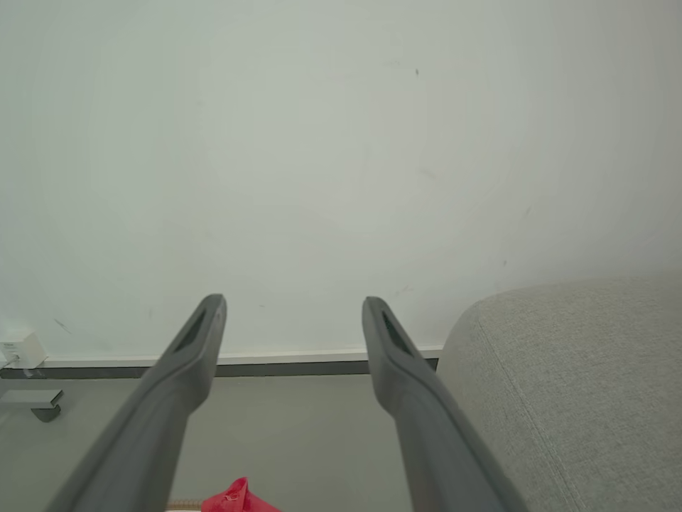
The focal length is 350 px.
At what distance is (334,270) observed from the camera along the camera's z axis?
2.285 ft

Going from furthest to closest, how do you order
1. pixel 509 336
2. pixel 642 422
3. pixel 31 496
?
pixel 31 496 > pixel 509 336 > pixel 642 422

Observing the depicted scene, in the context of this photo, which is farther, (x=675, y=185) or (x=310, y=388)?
(x=310, y=388)

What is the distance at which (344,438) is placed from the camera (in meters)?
0.644

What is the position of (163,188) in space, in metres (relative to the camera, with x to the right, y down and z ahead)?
(-0.345, -0.133, 0.640)

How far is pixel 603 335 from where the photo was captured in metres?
0.330

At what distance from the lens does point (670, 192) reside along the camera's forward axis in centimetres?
61.4

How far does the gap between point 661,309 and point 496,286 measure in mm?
351

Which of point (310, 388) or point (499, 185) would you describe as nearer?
point (499, 185)

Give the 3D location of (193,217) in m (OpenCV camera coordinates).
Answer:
(-0.294, -0.078, 0.661)

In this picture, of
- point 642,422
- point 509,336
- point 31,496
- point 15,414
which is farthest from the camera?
point 15,414

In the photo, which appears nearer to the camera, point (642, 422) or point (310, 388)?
point (642, 422)

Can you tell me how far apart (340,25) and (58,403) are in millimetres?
1033

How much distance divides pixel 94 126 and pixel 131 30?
0.181 meters

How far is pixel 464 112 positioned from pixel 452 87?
42mm

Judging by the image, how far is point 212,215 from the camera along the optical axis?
2.162 ft

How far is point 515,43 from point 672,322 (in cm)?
42.4

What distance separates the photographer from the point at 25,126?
599 millimetres

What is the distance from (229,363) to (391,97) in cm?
64.9

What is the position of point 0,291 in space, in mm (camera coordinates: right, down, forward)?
(-863, 86, 752)

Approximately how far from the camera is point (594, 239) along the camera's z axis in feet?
2.139

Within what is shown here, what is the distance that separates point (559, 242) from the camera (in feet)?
2.158

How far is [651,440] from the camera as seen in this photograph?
0.773 feet
